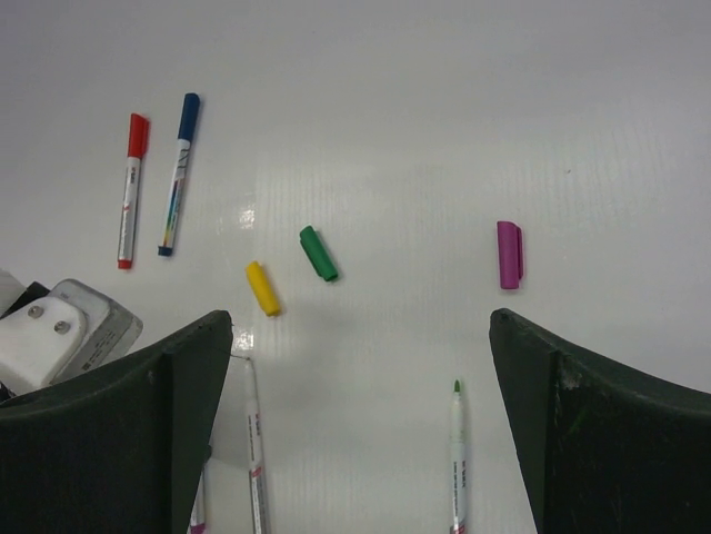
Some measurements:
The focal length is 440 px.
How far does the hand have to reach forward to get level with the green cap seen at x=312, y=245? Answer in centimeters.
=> About 12.8 centimeters
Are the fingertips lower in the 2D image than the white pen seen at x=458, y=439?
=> No
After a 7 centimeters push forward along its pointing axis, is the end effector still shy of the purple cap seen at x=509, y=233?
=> Yes
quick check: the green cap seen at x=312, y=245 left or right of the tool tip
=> Left
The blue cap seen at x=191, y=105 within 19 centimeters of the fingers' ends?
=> No
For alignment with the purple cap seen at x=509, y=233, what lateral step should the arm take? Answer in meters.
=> 0.091 meters to the right
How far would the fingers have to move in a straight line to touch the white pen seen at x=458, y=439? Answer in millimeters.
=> About 153 millimeters
